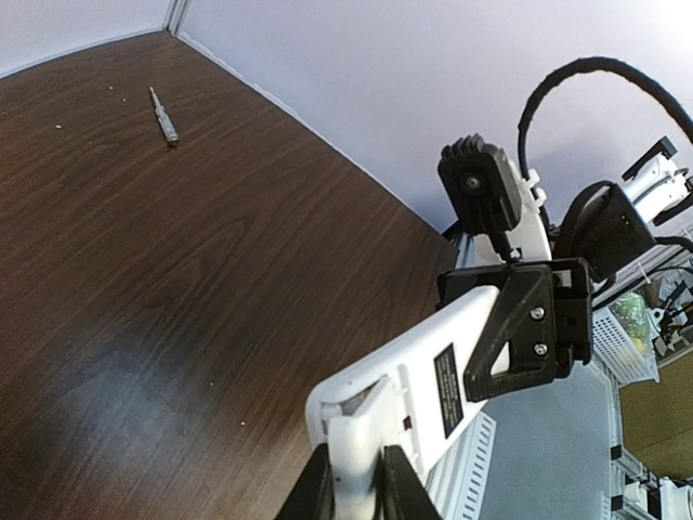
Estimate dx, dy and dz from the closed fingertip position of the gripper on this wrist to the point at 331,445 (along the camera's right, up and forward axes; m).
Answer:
(-0.007, 0.009, -0.009)

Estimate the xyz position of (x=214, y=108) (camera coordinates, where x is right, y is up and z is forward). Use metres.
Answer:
(-0.209, 0.240, 0.479)

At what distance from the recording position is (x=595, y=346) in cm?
71.3

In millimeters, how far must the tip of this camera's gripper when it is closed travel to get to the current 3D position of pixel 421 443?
35

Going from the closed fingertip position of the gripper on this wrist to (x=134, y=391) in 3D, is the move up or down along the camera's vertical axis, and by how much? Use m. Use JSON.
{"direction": "down", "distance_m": 0.043}

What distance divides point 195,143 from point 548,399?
2.152 ft

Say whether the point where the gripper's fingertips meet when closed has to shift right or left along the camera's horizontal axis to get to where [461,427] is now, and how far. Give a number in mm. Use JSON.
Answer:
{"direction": "right", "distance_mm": 44}

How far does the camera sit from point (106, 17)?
414 millimetres

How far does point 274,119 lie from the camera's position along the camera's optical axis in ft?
1.77

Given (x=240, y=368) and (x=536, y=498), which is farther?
(x=536, y=498)

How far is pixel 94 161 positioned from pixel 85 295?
0.551 ft

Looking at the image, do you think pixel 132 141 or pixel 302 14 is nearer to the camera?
pixel 132 141

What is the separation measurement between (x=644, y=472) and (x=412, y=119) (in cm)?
90.5

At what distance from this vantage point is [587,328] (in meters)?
0.18

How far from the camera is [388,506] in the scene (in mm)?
78

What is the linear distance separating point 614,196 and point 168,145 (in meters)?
0.47

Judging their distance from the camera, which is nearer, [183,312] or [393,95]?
[183,312]

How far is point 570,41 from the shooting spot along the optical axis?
396 millimetres

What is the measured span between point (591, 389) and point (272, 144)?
0.76 metres

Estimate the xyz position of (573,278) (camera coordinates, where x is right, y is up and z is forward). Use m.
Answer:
(0.125, -0.005, 0.184)

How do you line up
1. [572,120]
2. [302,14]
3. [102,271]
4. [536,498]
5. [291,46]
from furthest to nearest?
[291,46] → [302,14] → [572,120] → [536,498] → [102,271]

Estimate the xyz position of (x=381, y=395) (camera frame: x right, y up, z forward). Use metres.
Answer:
(0.007, -0.035, 0.098)

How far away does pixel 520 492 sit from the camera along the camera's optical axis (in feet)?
1.26

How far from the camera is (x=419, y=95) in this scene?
53.5 centimetres

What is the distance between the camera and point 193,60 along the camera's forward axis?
52.3cm

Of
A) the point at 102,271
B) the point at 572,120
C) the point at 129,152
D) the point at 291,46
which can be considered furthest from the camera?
the point at 291,46

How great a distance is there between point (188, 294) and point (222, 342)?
0.06 meters
